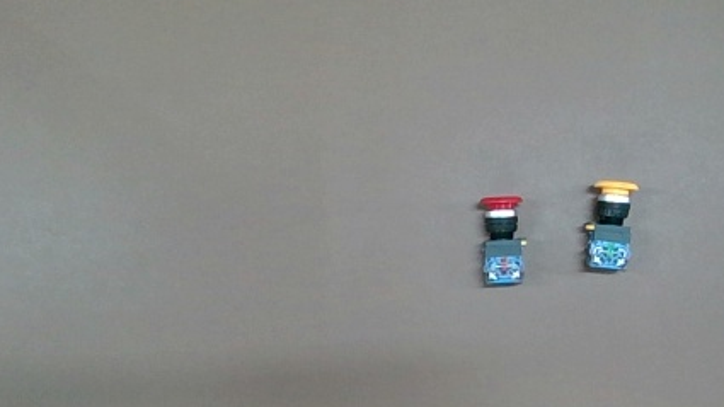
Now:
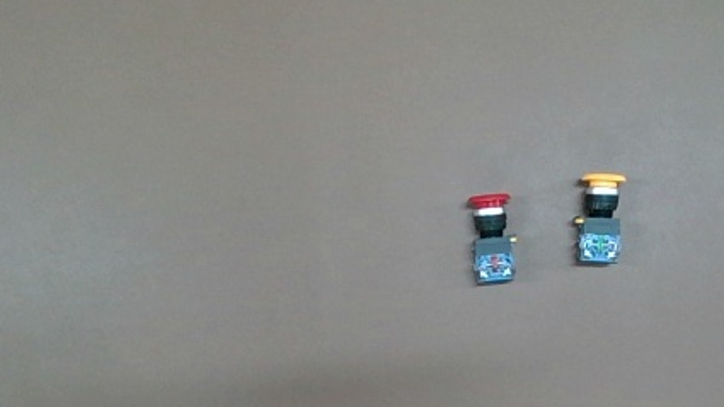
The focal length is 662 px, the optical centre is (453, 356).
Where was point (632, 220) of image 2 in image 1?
[642, 229]
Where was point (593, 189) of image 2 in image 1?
[605, 196]
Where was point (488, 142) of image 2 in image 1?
[502, 144]
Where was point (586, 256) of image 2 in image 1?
[595, 262]
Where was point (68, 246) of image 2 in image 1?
[70, 228]
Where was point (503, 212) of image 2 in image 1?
[514, 214]
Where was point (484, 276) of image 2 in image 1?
[493, 278]
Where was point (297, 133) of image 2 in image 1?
[310, 125]
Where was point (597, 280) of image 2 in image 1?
[604, 286]
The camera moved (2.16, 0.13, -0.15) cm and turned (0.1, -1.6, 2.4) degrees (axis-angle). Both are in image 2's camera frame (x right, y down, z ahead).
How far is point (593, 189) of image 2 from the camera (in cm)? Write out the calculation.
Same point in image 1: (605, 196)
Lens distortion: small
Corrected for the turn = (605, 196) rotated by (-0.1, 1.6, -2.4) degrees = (618, 190)
Disparity in x = 618 - 593 = 25 px
Pixels from centre = 618 - 453 = 165 px
Depth = (focal length · move right - pixels from centre · move ahead) / disparity = (662 · 2.16 - 165 · (-0.15)) / 25 = (1429.92 - (-24.75)) / 25 = 1454.67 / 25 = 58.2 cm
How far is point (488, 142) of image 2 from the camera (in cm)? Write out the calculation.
Same point in image 1: (502, 144)
Lens distortion: small
Corrected for the turn = (502, 144) rotated by (-0.1, 1.6, -2.4) degrees = (512, 143)
Disparity in x = 512 - 488 = 24 px
Pixels from centre = 512 - 453 = 59 px
Depth = (focal length · move right - pixels from centre · move ahead) / disparity = (662 · 2.16 - 59 · (-0.15)) / 24 = (1429.92 - (-8.85)) / 24 = 1438.77 / 24 = 59.9 cm
